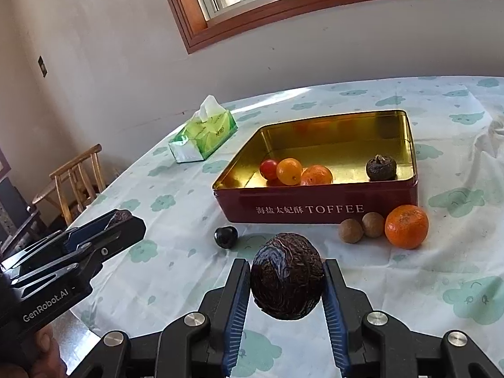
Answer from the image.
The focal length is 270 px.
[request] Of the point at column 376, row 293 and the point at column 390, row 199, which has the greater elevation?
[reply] point at column 390, row 199
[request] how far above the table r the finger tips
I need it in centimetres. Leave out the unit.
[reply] 10.0
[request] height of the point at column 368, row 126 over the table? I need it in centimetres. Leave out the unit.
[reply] 2.5
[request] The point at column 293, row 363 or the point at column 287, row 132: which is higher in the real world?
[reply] point at column 287, row 132
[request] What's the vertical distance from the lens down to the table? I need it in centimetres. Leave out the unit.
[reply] 20.2
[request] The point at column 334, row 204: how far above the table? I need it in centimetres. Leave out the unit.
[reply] 2.5
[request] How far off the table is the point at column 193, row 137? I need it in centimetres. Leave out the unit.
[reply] 5.0
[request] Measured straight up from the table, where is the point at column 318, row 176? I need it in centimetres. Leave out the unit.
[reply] 3.1
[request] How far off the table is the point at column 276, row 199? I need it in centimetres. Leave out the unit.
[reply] 3.5
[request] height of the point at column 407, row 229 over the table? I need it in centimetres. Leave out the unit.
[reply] 2.4
